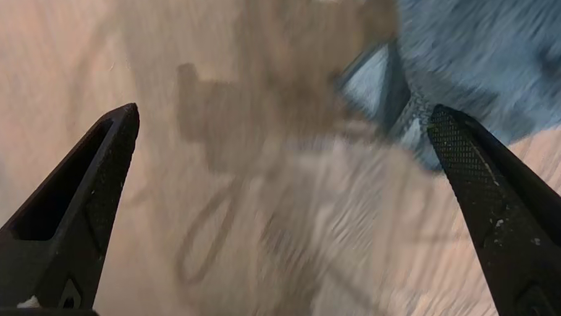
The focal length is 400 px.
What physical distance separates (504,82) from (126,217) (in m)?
0.218

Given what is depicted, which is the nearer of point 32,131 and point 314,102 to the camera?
point 314,102

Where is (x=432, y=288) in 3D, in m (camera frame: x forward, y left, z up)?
(0.254, -0.092, -0.079)

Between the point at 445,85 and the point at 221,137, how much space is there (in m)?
0.105

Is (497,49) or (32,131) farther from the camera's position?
(32,131)

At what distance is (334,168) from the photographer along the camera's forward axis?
0.204 m

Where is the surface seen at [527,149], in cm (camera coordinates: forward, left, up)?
(18.2, -10.9, 0.4)

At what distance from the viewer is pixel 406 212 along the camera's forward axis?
217mm

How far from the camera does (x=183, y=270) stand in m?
0.281

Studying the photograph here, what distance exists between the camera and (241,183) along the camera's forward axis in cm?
21.9

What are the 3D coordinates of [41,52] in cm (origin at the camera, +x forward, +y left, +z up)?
(18.2, 11.5, 5.1)

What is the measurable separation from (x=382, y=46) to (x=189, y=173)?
4.76 inches

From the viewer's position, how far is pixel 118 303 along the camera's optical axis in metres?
0.324

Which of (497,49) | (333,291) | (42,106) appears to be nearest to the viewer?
(497,49)

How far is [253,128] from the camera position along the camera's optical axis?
195 millimetres

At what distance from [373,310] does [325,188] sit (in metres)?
0.114

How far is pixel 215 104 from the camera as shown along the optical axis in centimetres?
18.8

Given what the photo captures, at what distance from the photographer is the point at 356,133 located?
7.43 inches

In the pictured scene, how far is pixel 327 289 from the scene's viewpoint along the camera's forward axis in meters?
0.271

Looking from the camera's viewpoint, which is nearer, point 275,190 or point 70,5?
point 70,5

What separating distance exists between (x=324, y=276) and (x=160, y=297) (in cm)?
13.3

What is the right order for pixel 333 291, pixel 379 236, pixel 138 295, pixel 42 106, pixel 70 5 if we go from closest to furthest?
1. pixel 70 5
2. pixel 42 106
3. pixel 379 236
4. pixel 333 291
5. pixel 138 295
